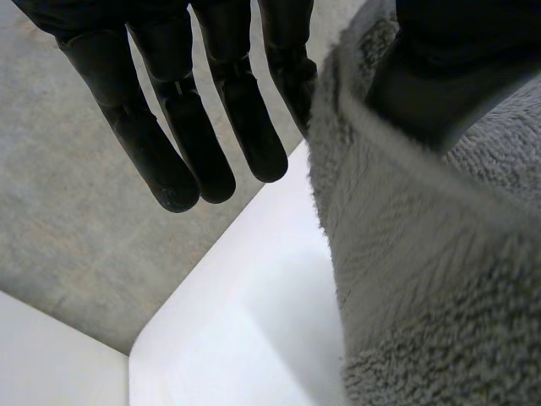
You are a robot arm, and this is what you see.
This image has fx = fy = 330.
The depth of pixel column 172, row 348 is 46.7 cm.
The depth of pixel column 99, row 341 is 55.6 cm.
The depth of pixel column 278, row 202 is 54.0 cm.
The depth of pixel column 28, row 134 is 46.7 cm.
